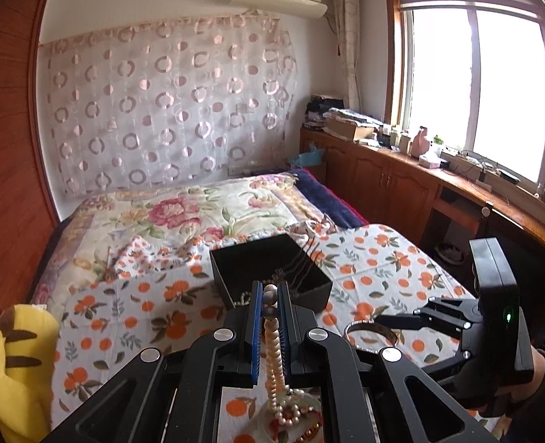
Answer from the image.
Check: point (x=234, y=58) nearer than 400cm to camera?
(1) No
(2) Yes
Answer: 2
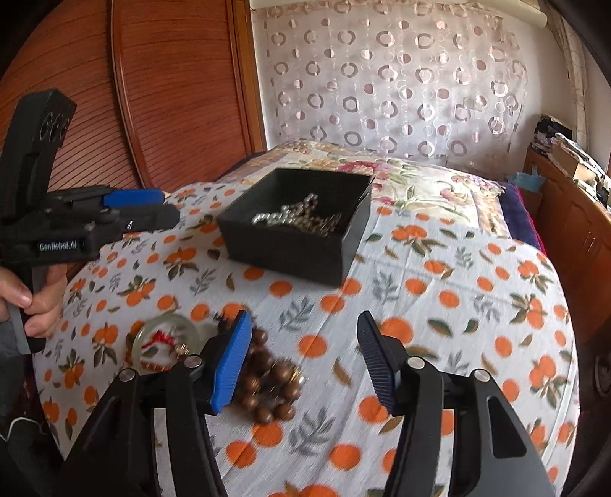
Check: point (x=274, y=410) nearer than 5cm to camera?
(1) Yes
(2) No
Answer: 2
